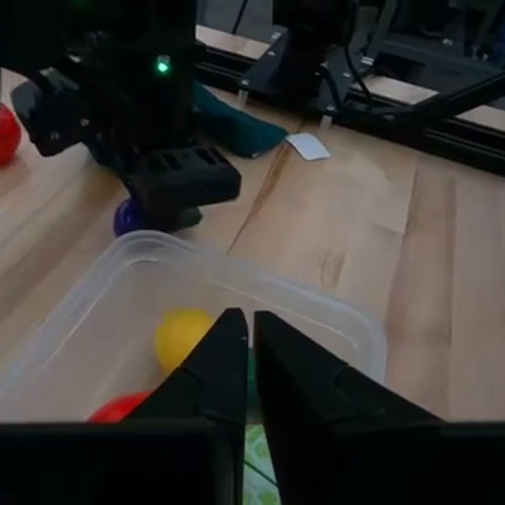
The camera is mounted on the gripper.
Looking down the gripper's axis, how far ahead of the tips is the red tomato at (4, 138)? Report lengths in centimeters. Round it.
About 32 cm
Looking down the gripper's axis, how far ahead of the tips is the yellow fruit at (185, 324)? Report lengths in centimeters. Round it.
About 15 cm
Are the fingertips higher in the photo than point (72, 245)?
No
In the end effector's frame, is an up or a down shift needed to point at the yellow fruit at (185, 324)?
Down
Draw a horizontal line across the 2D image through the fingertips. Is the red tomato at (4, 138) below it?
No
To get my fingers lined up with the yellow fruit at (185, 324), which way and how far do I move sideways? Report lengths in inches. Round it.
1 in left
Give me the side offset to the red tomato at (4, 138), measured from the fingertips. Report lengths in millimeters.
196 mm left
